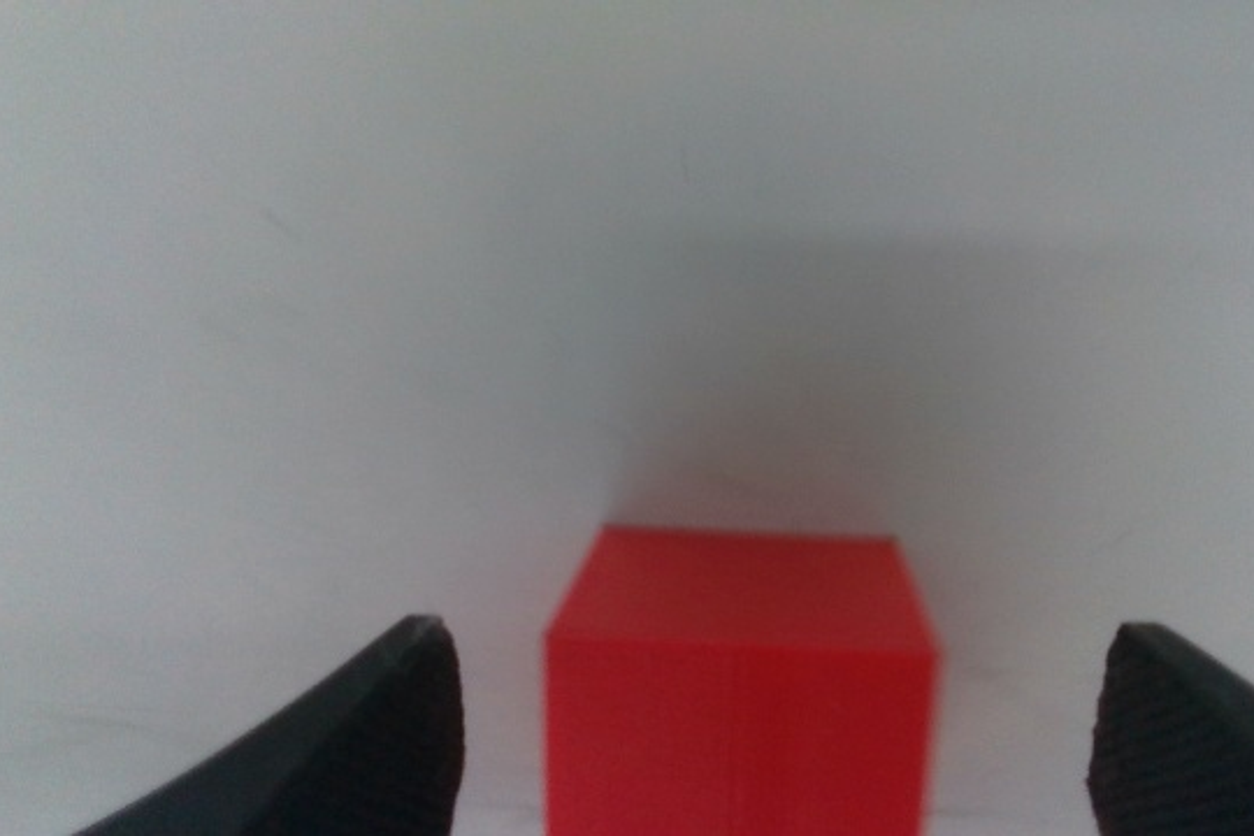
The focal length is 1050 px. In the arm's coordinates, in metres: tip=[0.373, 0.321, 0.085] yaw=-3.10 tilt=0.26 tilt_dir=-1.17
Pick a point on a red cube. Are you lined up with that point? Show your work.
Red cube: pixel (739, 674)
Where the gripper would land: (785, 630)
Offset right in the image ~ -0.006 m
Offset up in the image ~ -0.006 m
Image right, in the arm's axes = (cos(yaw), sin(yaw)) = (cos(-3.10), sin(-3.10)) = (-0.999, -0.042)
Image up, in the arm's axes = (-sin(yaw), cos(yaw)) = (0.042, -0.999)
Move = offset right * image right + offset up * image up = -0.006 * (-0.999, -0.042) + (-0.006) * (0.042, -0.999) = (0.006, 0.006) m
Goal = tip + move = (0.373, 0.321) + (0.006, 0.006) = (0.379, 0.327) m
Length of the move = sqrt(0.006**2 + 0.006**2) = 0.008 m
Lined up (within 0.02 m)? 0.008 < 0.02, so yes
